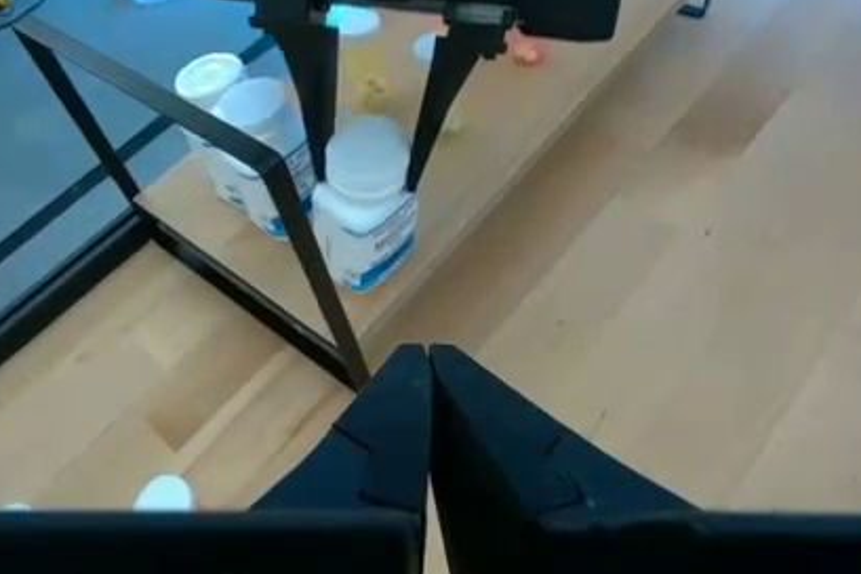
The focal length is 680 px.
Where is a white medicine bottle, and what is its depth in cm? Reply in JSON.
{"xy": [363, 200], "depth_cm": 31.0}
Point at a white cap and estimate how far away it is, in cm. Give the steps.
Location: (367, 146)
Opposite edges: (327, 157), (407, 157)
Span in pixels = 407 - 327 = 80 px
Physical span ≈ 3.6 cm
Depth = focal length × physical span / span in pixels = 680 × 3.6 / 80 = 30.6 cm
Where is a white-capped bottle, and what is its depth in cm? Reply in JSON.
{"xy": [213, 70], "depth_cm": 35.3}
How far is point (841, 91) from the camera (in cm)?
45.1
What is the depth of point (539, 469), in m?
0.07
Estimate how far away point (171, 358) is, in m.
0.41
